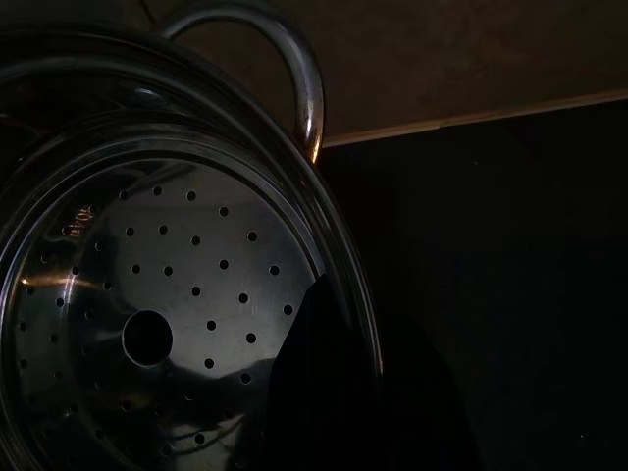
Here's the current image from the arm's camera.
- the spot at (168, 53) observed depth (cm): 9.5
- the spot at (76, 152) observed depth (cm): 17.6
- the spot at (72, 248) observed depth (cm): 19.2
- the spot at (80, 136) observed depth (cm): 17.0
